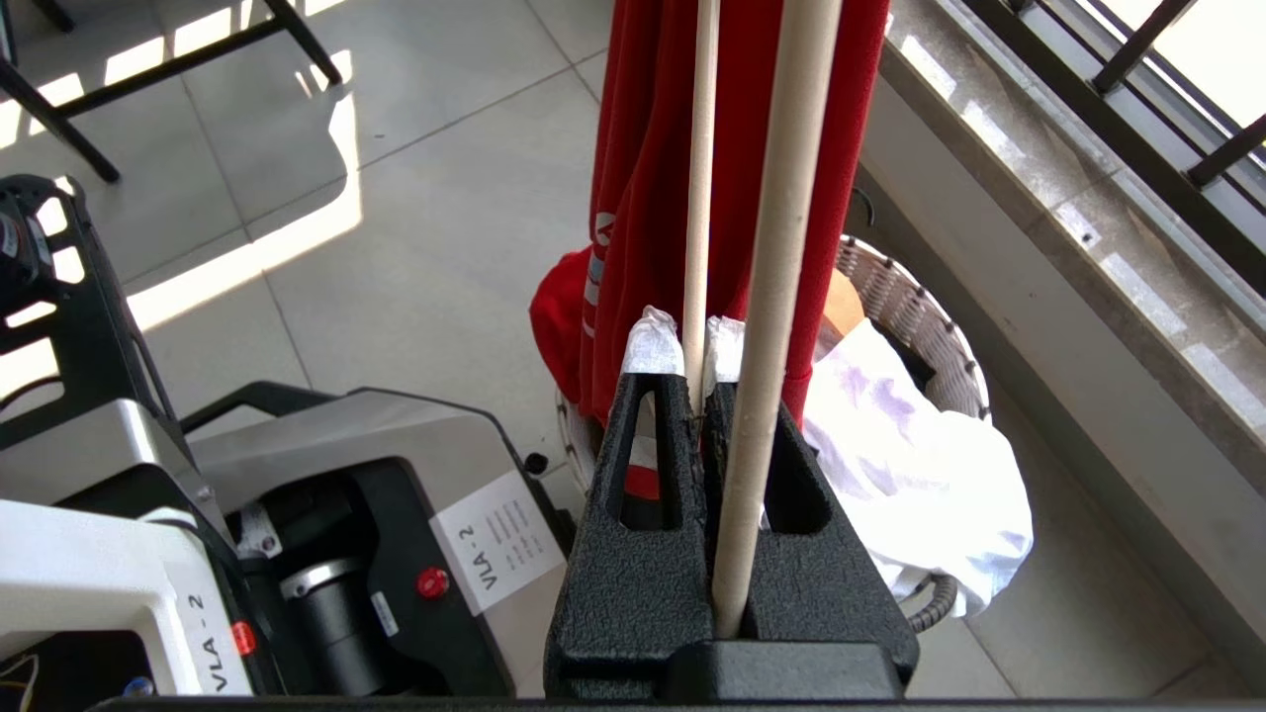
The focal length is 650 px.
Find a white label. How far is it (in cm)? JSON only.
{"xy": [499, 541], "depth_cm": 61.4}
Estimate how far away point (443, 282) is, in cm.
99.5
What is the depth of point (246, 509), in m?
0.66
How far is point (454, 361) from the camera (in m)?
0.94
